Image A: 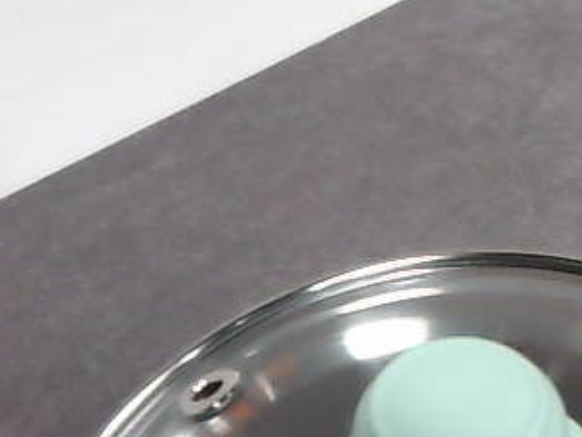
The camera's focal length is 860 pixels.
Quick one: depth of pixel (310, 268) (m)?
About 0.429 m.

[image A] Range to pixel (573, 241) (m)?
About 0.410 m.

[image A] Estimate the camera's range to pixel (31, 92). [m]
About 0.513 m.

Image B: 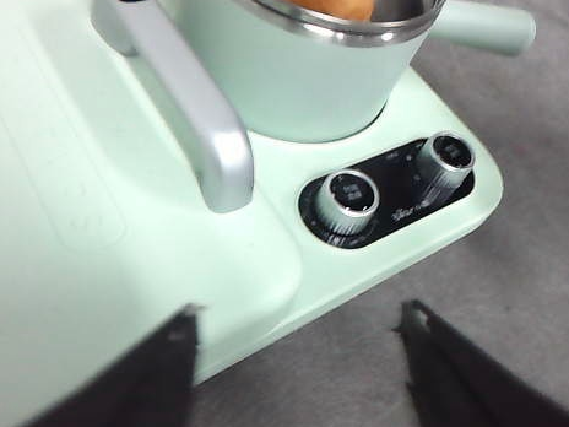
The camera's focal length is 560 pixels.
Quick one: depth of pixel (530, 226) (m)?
About 0.431 m.

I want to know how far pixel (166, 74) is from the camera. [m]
About 0.260 m.

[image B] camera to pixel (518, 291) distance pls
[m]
About 0.393 m.

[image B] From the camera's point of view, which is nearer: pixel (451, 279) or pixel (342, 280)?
Pixel (342, 280).

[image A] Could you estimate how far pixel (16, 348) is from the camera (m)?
About 0.424 m.

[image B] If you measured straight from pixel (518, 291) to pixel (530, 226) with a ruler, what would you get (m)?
About 0.065 m.

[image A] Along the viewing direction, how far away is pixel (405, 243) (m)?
About 0.431 m.

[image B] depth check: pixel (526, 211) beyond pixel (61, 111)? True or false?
True.

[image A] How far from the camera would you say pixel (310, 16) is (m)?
About 0.601 m.

